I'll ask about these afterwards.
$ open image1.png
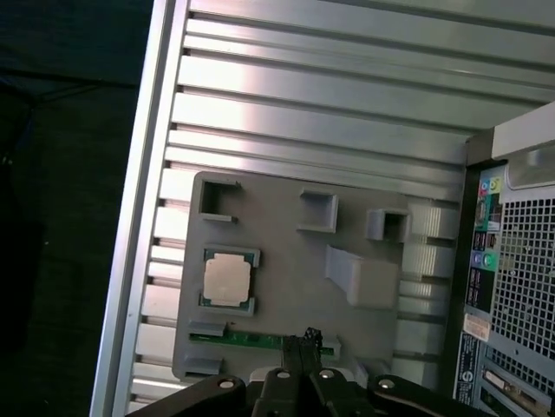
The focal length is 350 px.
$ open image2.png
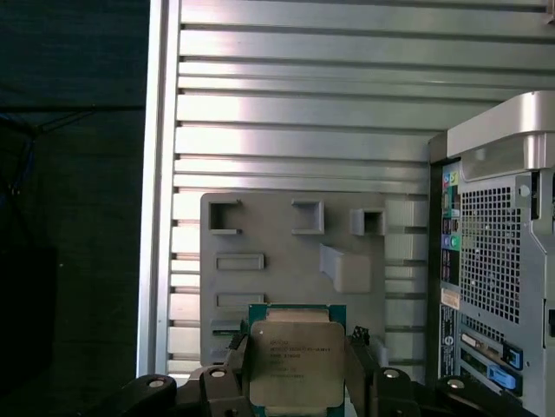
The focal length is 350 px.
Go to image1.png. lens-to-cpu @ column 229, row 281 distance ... 328 mm.
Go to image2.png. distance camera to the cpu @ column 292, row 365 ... 152 mm.
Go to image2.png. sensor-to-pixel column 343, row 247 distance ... 407 mm.
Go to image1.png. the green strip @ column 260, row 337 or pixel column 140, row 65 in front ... The green strip @ column 260, row 337.
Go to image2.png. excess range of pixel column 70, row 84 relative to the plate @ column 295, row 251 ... 855 mm.
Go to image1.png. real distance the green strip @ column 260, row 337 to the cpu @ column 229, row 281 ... 63 mm.
